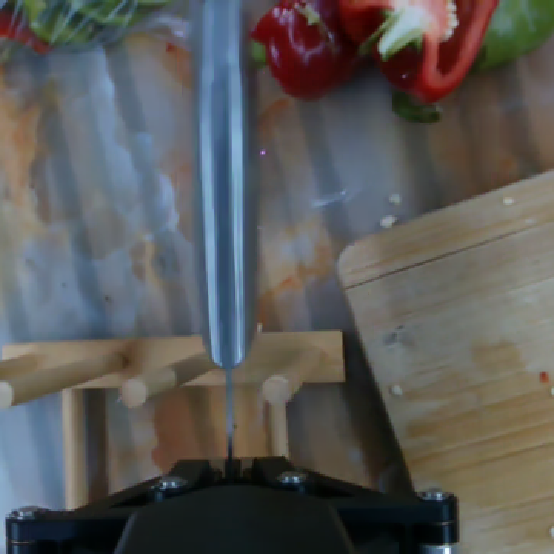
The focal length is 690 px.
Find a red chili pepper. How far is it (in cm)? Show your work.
Pixel: (313, 56)
Opposite edges: (270, 65), (340, 27)
Span in the image = sqrt((340 - 270)^2 + (65 - 27)^2) = 80 px
True span ≈ 3.0 cm
Depth = focal length * true span / span in the image = 690 * 3.0 / 80 = 25.9 cm
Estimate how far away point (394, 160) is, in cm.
29.9
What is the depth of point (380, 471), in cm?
29.9
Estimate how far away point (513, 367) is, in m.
0.271
